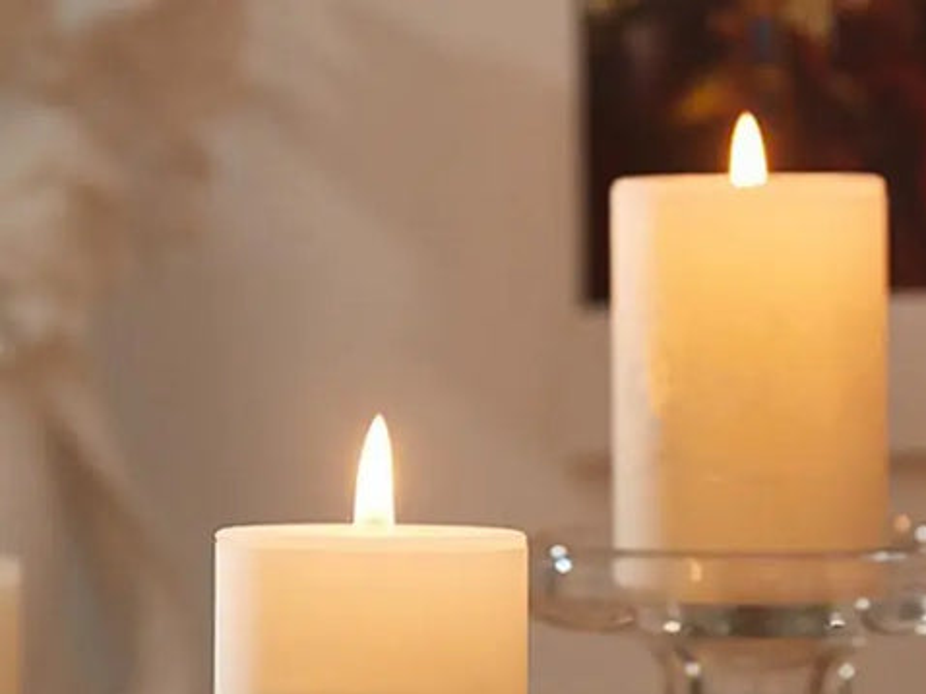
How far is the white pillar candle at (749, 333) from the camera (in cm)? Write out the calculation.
Endpoints: (746, 114), (746, 554)
True size ~ 8.1 cm
Size in pixels = 554 - 114 = 440 px
Focal length ~ 6700 px
Distance from the camera = focal length * true size / size in pixels = 6700 * 8.1 / 440 = 123.3 cm
